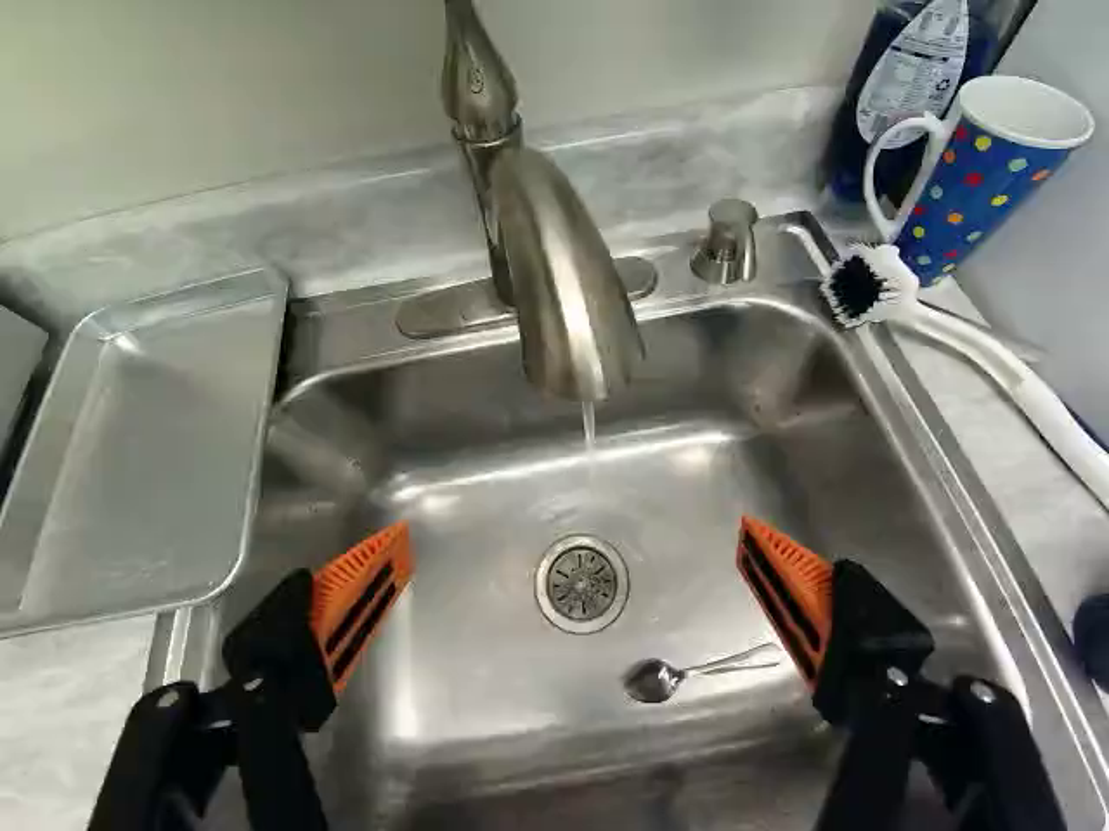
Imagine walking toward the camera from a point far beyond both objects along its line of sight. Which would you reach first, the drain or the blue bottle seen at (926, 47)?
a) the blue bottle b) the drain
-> b
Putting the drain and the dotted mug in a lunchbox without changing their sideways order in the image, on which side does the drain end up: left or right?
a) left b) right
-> a
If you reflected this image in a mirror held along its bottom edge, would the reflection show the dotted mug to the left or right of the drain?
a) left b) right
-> b
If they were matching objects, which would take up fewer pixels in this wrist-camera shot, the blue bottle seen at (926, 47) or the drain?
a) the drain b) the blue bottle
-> a
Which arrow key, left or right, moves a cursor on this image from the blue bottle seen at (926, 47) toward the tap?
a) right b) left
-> b
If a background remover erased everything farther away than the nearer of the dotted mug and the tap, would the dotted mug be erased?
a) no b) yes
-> b
